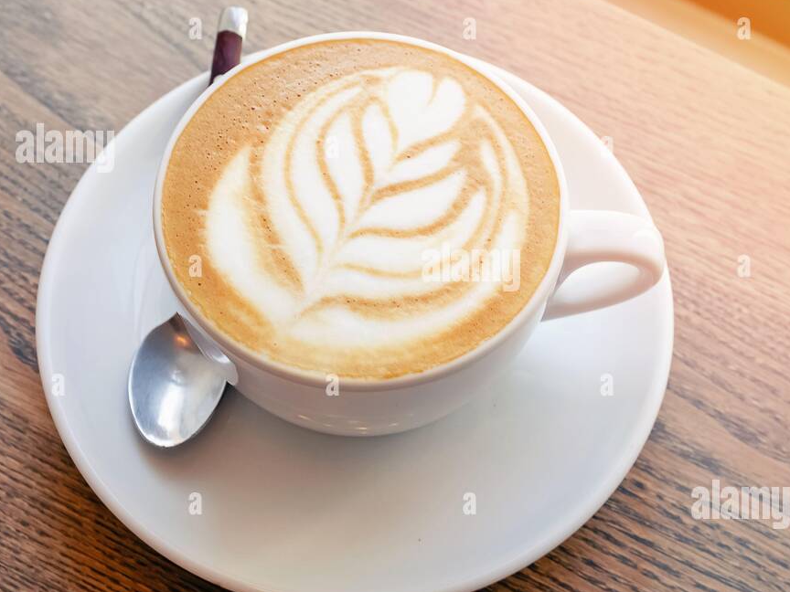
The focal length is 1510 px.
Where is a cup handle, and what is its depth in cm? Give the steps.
Location: (606, 248)
Edges: (541, 318), (652, 223)
Apparent size = sqrt((652 - 541)^2 + (318 - 223)^2) = 146 px
True size: about 3.5 cm
Distance from the camera = focal length * true size / apparent size = 1510 * 3.5 / 146 = 36.2 cm
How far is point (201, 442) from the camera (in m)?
0.37
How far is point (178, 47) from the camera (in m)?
0.45
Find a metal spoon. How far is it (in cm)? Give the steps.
Location: (168, 345)
Edges: (161, 445), (232, 6)
Apparent size = sqrt((232 - 161)^2 + (445 - 6)^2) = 445 px
True size: about 11.0 cm
Distance from the camera = focal length * true size / apparent size = 1510 * 11.0 / 445 = 37.3 cm
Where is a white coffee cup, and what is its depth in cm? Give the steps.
Location: (446, 377)
Edges: (208, 355), (664, 245)
Apparent size = sqrt((664 - 208)^2 + (355 - 245)^2) = 469 px
True size: about 10.9 cm
Distance from the camera = focal length * true size / apparent size = 1510 * 10.9 / 469 = 35.1 cm
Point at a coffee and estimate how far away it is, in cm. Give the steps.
Location: (360, 207)
Edges: (161, 204), (557, 211)
Apparent size = sqrt((557 - 161)^2 + (211 - 204)^2) = 396 px
True size: about 9.4 cm
Distance from the camera = focal length * true size / apparent size = 1510 * 9.4 / 396 = 35.8 cm
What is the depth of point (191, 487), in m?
0.36
